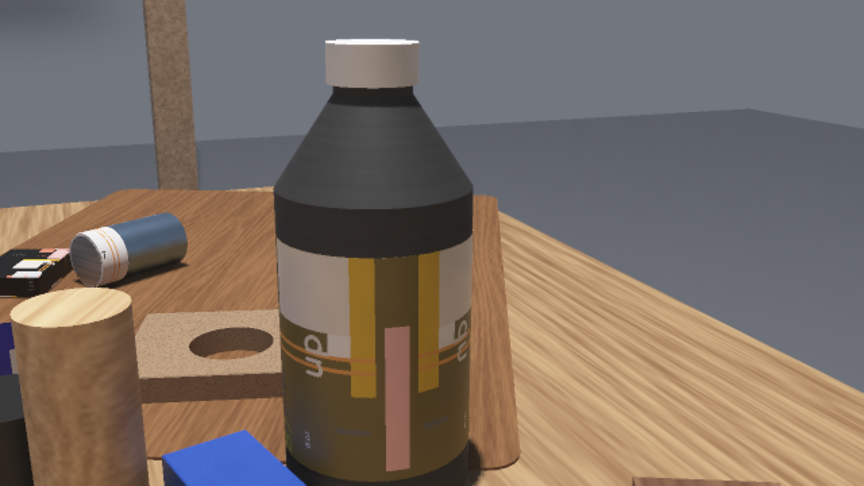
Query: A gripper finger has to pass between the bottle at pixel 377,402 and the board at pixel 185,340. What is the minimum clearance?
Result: 0.034 m.
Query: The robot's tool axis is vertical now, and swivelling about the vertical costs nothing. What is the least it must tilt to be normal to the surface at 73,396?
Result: 90°.
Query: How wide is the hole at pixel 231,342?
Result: 0.038 m.
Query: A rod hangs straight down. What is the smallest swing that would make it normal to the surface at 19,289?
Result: 89°.
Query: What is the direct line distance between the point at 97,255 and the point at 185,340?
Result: 0.128 m.
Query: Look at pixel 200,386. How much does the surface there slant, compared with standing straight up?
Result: 0°.
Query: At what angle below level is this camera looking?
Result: 16°.
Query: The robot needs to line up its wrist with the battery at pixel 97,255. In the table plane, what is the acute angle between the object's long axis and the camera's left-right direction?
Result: 55°.
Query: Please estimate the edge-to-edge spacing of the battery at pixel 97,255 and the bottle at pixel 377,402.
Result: 0.221 m.
